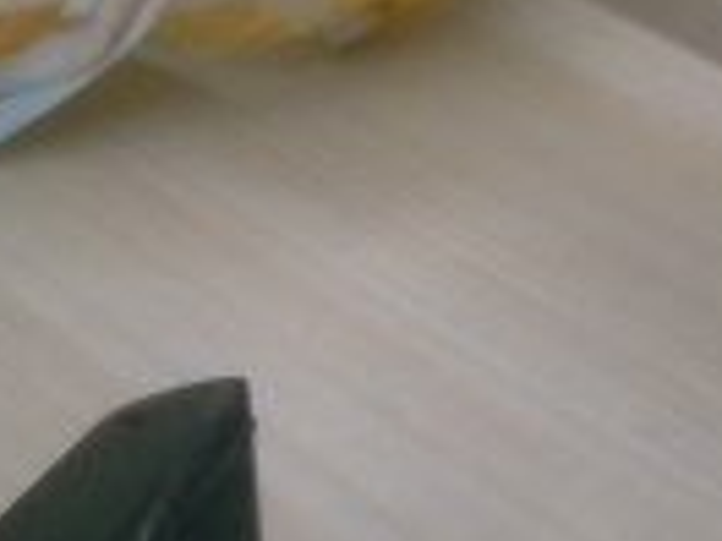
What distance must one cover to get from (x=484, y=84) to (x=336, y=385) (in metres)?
0.057

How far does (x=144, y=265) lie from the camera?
0.182 metres

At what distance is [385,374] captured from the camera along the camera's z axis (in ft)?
0.531

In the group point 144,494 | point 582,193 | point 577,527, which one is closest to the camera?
point 144,494

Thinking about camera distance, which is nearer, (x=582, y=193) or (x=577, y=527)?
(x=577, y=527)

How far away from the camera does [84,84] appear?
20.7cm

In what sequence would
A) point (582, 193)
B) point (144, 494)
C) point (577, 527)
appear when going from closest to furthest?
point (144, 494), point (577, 527), point (582, 193)

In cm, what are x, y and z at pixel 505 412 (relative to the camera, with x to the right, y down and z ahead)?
(1.9, 1.9, 15.4)

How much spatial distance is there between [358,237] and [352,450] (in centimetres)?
3.5

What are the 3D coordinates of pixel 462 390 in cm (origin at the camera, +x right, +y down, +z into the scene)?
(1.4, 1.6, 15.8)

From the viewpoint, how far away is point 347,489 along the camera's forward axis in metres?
0.153

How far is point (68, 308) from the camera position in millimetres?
180

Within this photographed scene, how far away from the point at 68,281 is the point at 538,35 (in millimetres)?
82

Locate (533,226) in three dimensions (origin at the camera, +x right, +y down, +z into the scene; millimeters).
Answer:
(25, -6, 171)

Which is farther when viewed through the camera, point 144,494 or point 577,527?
point 577,527

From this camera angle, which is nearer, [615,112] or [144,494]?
[144,494]

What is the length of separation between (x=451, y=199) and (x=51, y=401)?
0.062 metres

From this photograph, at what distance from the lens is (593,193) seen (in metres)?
0.173

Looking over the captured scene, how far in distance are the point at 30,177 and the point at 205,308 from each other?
41 mm

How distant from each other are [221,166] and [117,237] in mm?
19

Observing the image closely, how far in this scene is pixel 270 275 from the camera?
176 millimetres

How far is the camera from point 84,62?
0.192 metres

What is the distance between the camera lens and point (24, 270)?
186 mm
